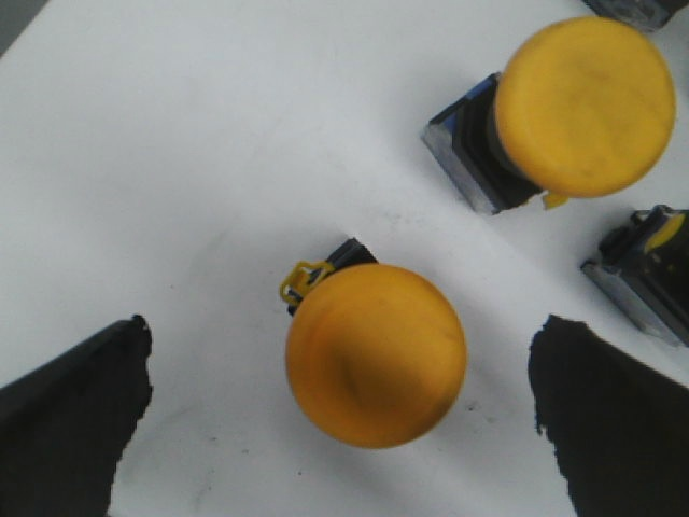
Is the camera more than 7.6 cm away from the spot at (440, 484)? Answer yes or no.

yes

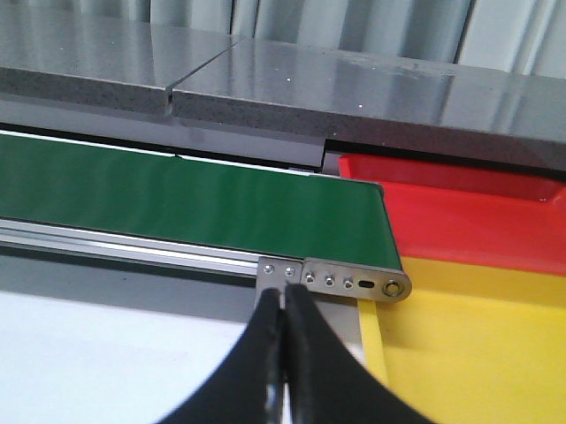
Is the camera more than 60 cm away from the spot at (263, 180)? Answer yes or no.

no

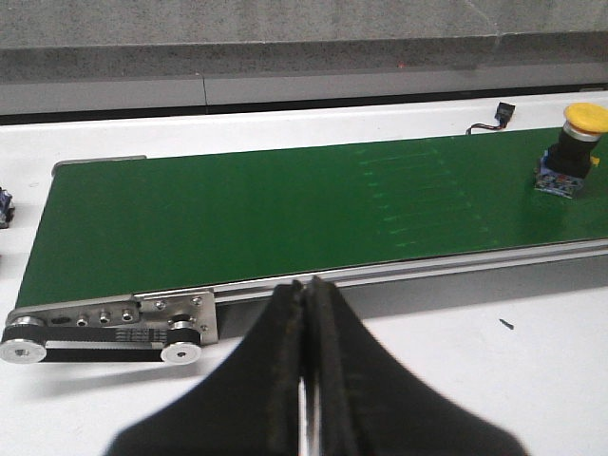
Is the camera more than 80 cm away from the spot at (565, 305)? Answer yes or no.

no

